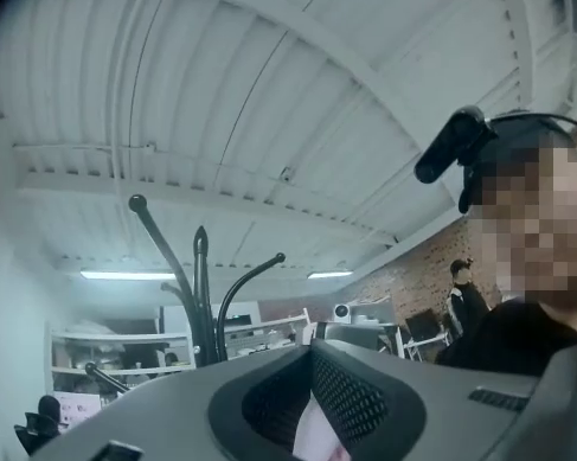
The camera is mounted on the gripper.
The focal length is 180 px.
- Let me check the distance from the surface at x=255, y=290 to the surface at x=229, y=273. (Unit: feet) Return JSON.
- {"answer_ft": 2.4}
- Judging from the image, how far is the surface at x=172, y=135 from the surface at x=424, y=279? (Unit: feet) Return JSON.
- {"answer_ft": 13.6}
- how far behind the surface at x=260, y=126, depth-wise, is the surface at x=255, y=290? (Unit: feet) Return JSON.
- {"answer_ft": 6.6}
